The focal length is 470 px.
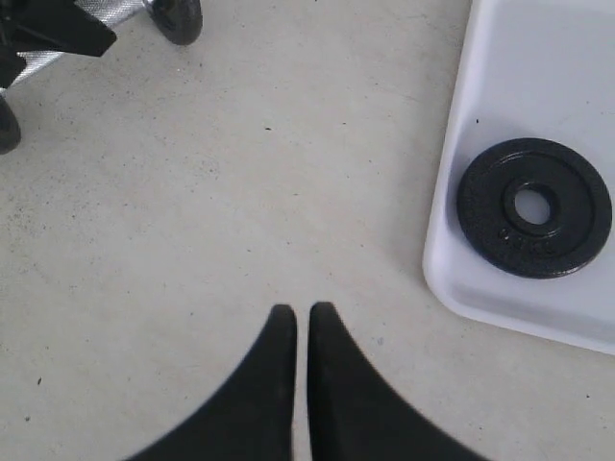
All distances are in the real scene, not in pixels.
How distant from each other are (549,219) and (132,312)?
0.909ft

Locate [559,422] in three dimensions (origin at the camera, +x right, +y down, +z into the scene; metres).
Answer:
(0.150, 0.125, 0.281)

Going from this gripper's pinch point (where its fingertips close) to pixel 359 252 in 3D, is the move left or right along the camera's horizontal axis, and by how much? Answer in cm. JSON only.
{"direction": "right", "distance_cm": 3.7}

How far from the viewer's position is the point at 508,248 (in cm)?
29.8

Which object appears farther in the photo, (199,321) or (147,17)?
(147,17)

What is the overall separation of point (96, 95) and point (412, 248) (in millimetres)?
259

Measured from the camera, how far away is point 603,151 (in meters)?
0.32

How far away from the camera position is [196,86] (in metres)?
0.36

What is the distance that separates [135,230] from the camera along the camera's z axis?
0.33 meters

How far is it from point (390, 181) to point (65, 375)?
247 millimetres

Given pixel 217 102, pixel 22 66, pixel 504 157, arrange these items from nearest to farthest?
pixel 22 66 < pixel 504 157 < pixel 217 102

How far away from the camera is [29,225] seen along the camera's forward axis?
334mm

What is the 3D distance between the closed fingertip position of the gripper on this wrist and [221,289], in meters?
0.20

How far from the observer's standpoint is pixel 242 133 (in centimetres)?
34.5

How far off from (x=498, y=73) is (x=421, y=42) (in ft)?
0.20

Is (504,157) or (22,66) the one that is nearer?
(22,66)

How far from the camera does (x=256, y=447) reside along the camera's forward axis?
62 millimetres

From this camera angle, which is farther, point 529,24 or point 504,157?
point 529,24

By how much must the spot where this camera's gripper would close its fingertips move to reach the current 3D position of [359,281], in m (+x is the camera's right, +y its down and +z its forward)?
(0.036, 0.015, 0.190)

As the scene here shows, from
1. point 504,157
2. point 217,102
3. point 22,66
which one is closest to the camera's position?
point 22,66

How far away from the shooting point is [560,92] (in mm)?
338

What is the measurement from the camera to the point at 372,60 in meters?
0.36

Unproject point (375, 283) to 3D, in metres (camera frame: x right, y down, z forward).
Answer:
(0.046, 0.048, 0.309)

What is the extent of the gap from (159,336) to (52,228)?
11.0 centimetres

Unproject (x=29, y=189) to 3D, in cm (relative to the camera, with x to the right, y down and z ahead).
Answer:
(-19.7, -1.5, 34.1)

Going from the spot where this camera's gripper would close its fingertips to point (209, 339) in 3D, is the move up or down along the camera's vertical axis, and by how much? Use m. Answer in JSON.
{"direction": "down", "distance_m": 0.051}

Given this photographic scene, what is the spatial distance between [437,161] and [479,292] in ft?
0.30
